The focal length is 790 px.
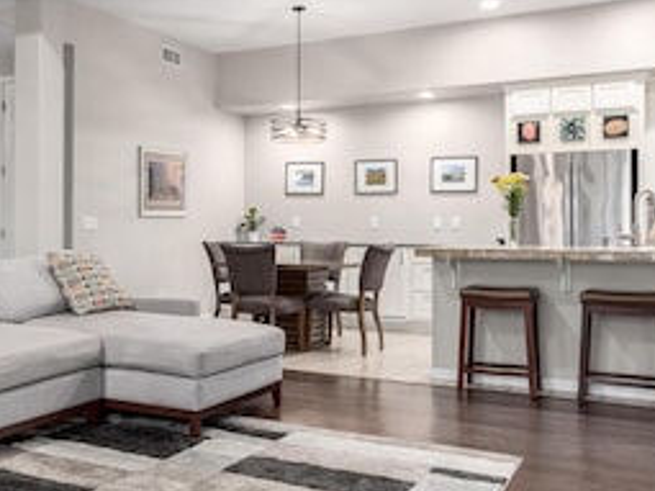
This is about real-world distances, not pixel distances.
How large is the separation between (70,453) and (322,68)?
5.68m

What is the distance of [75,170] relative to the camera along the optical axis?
20.4ft

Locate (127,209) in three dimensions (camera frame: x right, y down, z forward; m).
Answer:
(-1.81, -0.32, 6.93)

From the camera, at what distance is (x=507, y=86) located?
25.3ft

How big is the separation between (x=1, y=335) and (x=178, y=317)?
115cm

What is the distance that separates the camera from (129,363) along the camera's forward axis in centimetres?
386

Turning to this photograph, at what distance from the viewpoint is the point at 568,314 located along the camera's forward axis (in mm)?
5300

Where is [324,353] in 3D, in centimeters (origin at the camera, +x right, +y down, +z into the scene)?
(-5, 89, 663)

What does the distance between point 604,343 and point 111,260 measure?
3887 mm

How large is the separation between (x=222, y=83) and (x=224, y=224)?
157 centimetres

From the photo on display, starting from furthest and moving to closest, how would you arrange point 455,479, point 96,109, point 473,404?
1. point 96,109
2. point 473,404
3. point 455,479

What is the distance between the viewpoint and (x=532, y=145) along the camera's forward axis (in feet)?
25.2

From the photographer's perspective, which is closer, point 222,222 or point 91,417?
point 91,417

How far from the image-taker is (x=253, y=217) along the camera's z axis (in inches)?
353

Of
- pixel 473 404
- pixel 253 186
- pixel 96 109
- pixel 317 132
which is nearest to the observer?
pixel 473 404

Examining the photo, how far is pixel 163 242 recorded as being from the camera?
24.8 feet

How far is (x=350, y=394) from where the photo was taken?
4.97 metres

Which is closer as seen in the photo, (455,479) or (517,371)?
(455,479)

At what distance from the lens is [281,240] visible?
8.86 metres

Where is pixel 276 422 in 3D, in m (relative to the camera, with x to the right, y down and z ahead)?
(-0.28, 0.93, 4.16)

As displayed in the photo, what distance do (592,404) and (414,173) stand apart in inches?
162

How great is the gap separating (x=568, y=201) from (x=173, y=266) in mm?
3725

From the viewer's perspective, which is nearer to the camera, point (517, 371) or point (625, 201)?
point (517, 371)
